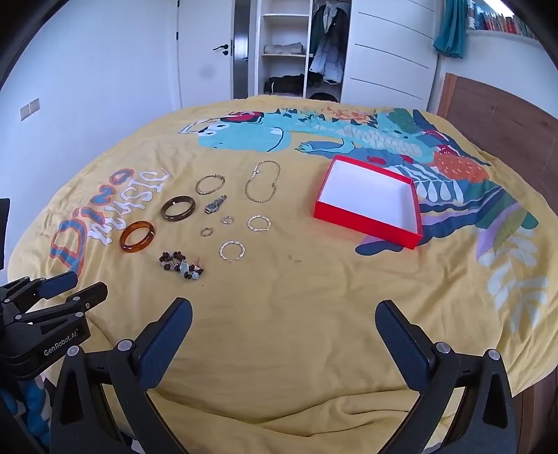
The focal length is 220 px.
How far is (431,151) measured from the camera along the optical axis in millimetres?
658

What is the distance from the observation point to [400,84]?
1159mm

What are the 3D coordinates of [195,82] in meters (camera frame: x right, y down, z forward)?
(-0.907, -1.600, 1.653)

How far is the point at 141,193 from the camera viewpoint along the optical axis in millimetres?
424

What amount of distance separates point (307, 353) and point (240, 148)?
0.551 metres

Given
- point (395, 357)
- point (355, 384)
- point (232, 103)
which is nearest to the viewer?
point (395, 357)

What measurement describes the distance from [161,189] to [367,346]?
1.665 ft

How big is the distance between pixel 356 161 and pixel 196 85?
2.123m

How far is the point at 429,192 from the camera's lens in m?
0.470

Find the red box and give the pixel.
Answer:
(370, 211)

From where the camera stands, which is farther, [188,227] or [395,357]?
[188,227]

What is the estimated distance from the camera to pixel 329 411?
176 mm

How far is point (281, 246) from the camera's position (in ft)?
1.105

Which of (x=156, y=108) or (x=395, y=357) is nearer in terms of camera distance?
(x=395, y=357)

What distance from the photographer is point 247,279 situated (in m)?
0.292

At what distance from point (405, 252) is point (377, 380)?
223 mm

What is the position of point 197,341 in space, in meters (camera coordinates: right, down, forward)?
(-0.103, 0.123, 0.221)

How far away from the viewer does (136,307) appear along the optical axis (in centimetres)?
23.8
